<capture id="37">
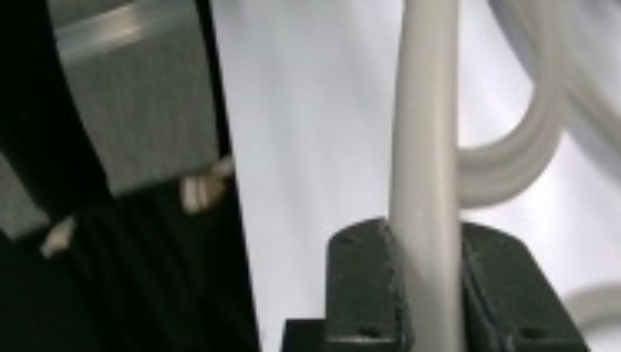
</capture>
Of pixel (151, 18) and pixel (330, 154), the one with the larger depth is pixel (151, 18).
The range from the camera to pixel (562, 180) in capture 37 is twenty-six centimetres.
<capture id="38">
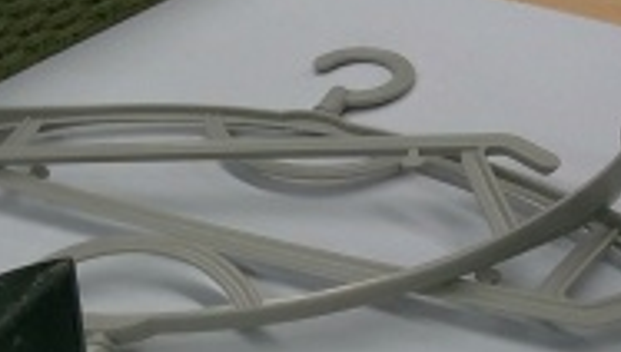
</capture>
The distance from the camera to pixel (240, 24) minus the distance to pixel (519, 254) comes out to twenty centimetres.
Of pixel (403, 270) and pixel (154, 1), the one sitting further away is pixel (154, 1).
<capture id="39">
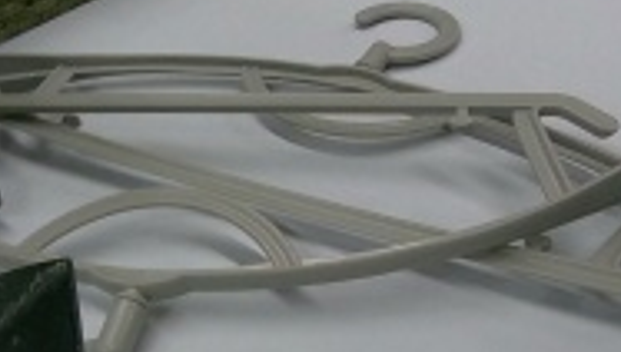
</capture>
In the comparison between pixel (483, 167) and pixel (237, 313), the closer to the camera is pixel (237, 313).
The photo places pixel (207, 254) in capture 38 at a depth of thirty-one centimetres.
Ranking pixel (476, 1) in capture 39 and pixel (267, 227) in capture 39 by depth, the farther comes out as pixel (476, 1) in capture 39.
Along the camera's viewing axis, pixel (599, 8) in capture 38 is forty-eight centimetres out.
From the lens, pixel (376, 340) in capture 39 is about twenty-five centimetres away.
